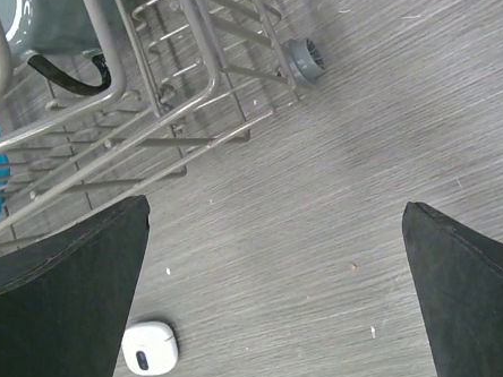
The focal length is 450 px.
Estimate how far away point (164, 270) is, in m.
0.40
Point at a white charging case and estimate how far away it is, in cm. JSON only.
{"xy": [150, 349], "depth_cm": 38.1}
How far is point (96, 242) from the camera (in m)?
0.11
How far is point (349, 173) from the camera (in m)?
0.32
